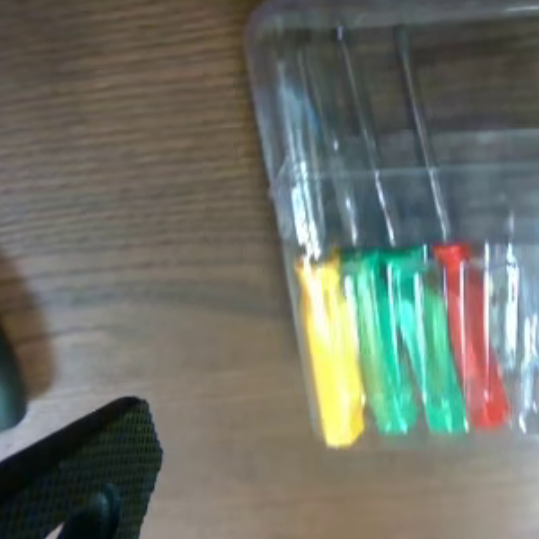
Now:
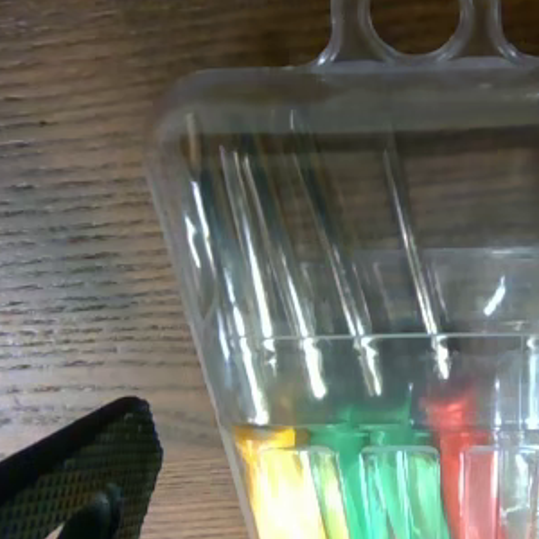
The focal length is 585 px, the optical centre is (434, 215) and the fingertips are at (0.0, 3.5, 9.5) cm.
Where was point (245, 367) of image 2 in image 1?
[306, 206]
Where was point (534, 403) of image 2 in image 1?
[514, 226]
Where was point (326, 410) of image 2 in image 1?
[362, 253]
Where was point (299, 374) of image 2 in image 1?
[342, 216]
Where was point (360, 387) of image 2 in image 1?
[386, 233]
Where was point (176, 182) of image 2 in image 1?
[266, 70]
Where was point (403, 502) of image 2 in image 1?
[418, 312]
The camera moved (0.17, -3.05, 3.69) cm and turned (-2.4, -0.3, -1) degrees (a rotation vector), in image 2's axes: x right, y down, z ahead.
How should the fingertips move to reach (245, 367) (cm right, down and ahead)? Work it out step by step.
In image 1: (306, 206)
Lens distortion: small
Without the rotation = (306, 206) rotated by (2.4, 0.3, 1) degrees = (309, 179)
Disparity in y = 179 − 367 = -188 px
Pixels from centre = 179 − 215 = -36 px
Depth = (focal length × move down − pixels from centre × move ahead) ÷ disparity = (585 × (-3.05) − (-36) × 3.69) ÷ (-188) = (-1784.25 − (-132.84)) ÷ (-188) = -1651.41 ÷ (-188) = 8.8 cm
Right of the camera = (x − centre x) × depth ÷ focal length = (245 − 434) × 8.8 ÷ 585 = -2.8 cm
Down from the camera = (y − centre y) × depth ÷ focal length = (367 − 215) × 8.8 ÷ 585 = 2.3 cm
From the fingertips = (right, down, depth) − fingertips = (-2.8, 2.3, 8.8) − (0.0, 3.5, 9.5) = (-2.8, -1.2, -0.7) cm
Between the fingers? maybe
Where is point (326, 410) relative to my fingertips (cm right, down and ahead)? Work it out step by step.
In image 1: (362, 253)
Lens distortion: small
Without the rotation = (362, 253) rotated by (2.4, 0.3, 1) degrees = (365, 227)
Disparity in y = 227 − 410 = -183 px
Pixels from centre = 227 − 215 = 12 px
Depth = (focal length × move down − pixels from centre × move ahead) ÷ disparity = (585 × (-3.05) − 12 × 3.69) ÷ (-183) = (-1784.25 − 44.28) ÷ (-183) = -1828.53 ÷ (-183) = 10.0 cm
Right of the camera = (x − centre x) × depth ÷ focal length = (326 − 434) × 10.0 ÷ 585 = -1.8 cm
Down from the camera = (y − centre y) × depth ÷ focal length = (410 − 215) × 10.0 ÷ 585 = 3.3 cm
From the fingertips = (right, down, depth) − fingertips = (-1.8, 3.3, 10.0) − (0.0, 3.5, 9.5) = (-1.8, -0.2, 0.5) cm
Between the fingers? yes
